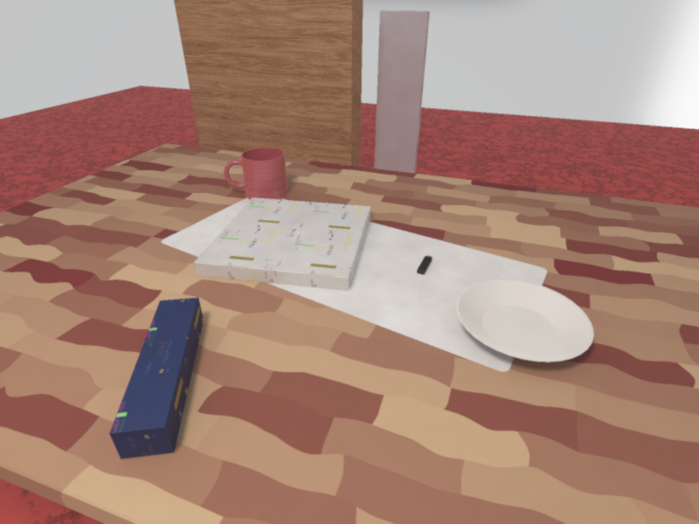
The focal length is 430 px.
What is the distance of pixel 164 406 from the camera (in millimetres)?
382

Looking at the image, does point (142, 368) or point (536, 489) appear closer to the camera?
point (536, 489)

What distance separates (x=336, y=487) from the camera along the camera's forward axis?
0.36 m

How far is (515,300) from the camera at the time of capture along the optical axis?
1.849 feet

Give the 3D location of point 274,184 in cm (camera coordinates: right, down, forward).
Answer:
(-14.4, -14.9, 83.3)

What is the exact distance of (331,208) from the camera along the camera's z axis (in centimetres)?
76.8

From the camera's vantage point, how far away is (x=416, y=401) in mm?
434

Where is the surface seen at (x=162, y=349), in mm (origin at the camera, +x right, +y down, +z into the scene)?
(-191, 90, 443)

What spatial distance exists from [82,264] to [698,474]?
2.534ft

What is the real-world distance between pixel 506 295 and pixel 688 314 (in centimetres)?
22.8

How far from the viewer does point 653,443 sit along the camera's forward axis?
394mm

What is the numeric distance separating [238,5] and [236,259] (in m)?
1.43

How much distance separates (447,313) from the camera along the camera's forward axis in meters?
0.55

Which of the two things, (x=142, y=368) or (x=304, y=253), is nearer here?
(x=142, y=368)

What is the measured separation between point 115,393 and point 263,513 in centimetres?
20.8

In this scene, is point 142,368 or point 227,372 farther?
point 227,372

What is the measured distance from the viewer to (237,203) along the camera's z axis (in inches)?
32.96
